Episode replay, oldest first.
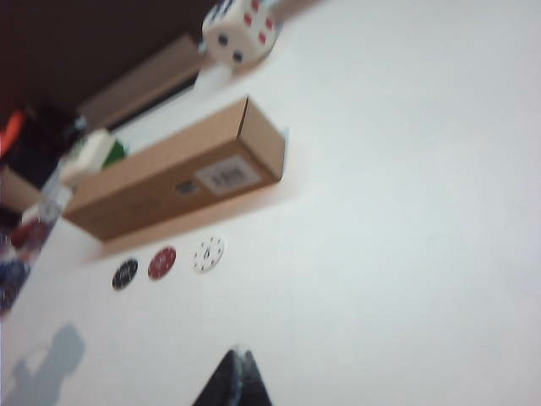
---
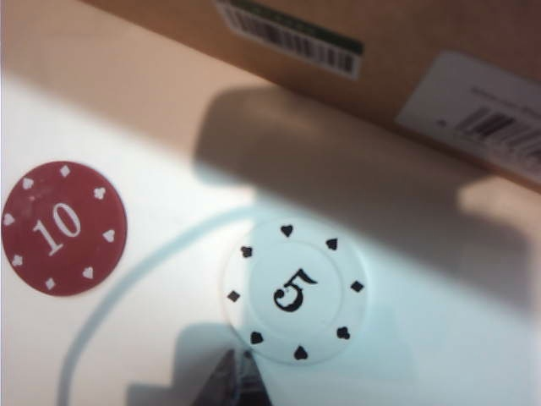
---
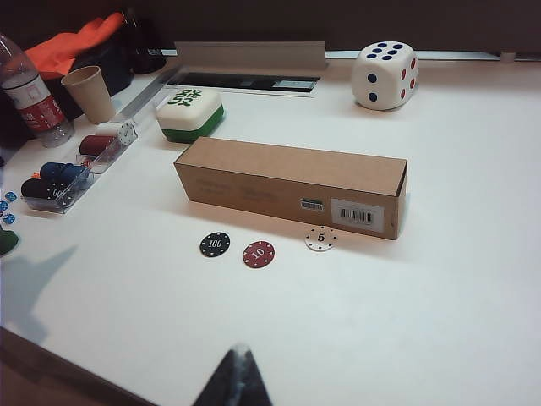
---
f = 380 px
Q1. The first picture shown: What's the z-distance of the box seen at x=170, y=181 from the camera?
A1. That's 401 millimeters.

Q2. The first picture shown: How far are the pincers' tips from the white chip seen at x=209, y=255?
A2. roughly 282 millimeters

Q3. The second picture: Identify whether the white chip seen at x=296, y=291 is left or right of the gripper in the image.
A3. I'd say right.

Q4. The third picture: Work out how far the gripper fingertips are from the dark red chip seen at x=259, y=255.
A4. 361 millimeters in a straight line.

